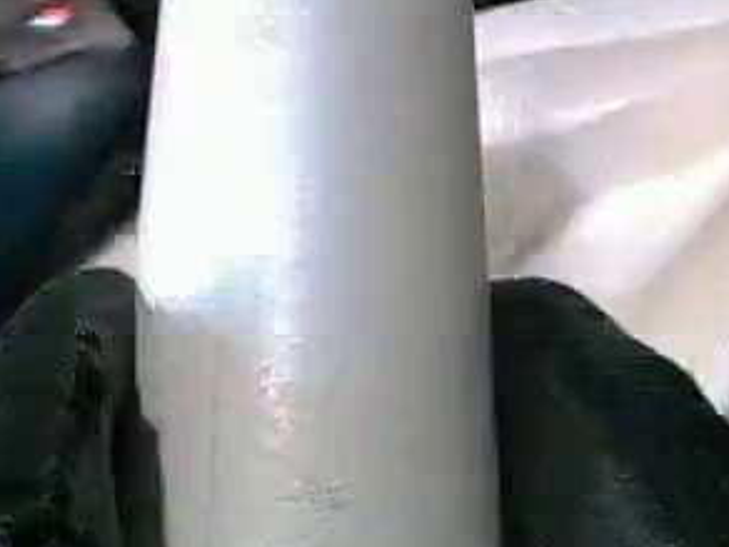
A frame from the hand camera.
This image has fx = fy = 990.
The surface at [393, 111] is how far from the camera, in m? Number only.
0.097
What's the z-distance of the leg located at [308, 153] from the camera, in m? Number only.
0.094
How far into the scene is the surface at [275, 490], counting from the camera, in m? Number only.
0.085
Tell me the distance between the surface at [275, 490] and the leg located at [308, 153]. (Unit: m) Number only.
0.032
Where along the depth axis is the surface at [275, 258], counting from the camera, in m? Number only.
0.089
How far off is the surface at [338, 450] from whoever took this picture, in m? Number only.
0.085
How far off is the surface at [270, 21] from whoever took this picture, in m? Number only.
0.099
Tell me how far into the scene the surface at [146, 513] sits, measured from the camera. (Unit: m) Number only.
0.088
